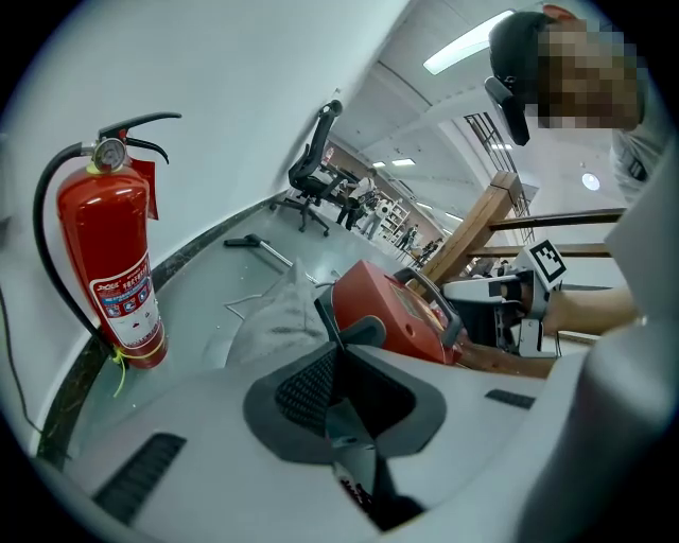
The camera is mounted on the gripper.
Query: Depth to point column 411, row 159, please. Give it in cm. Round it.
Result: 353
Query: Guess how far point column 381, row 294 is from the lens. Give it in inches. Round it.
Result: 7
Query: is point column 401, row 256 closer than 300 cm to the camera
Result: No.
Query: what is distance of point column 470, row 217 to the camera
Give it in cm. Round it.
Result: 81
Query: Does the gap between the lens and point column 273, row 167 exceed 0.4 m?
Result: Yes.
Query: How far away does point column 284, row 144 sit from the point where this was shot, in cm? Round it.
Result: 92
